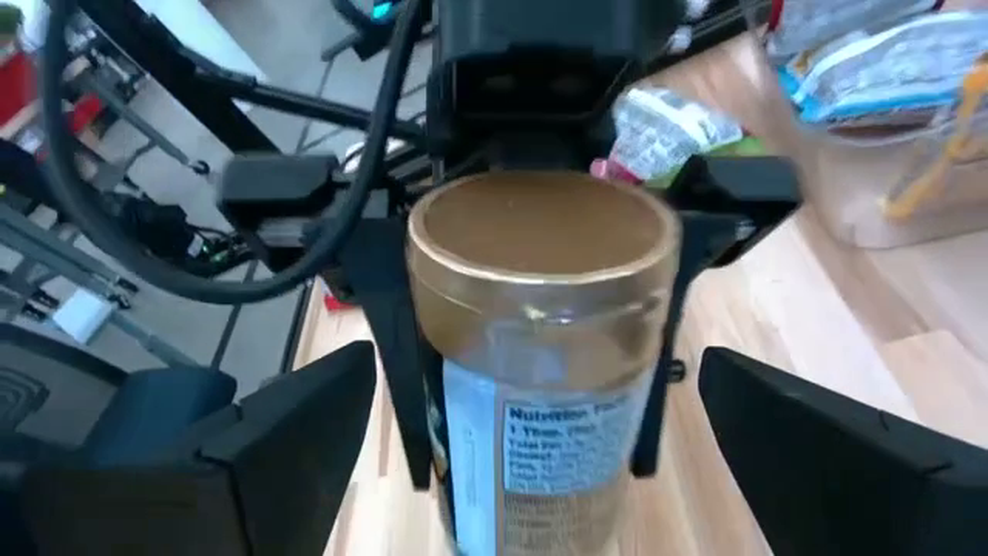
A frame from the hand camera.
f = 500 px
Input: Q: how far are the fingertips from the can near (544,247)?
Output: 2.6 cm
